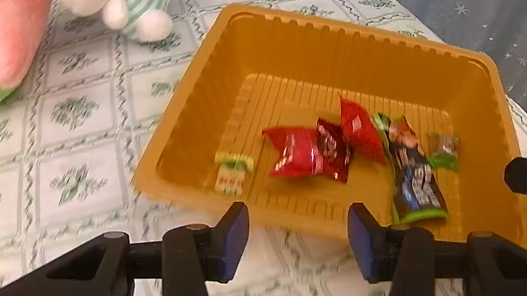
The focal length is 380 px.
Moving the red candy packet at (360,133) away from the photo's centre by pushing: which side is the pusher on, left or right? Answer: Left
Which vertical line of a 3x3 composition grid lies closer to the red candy packet at (360,133): right or left? Answer: Right
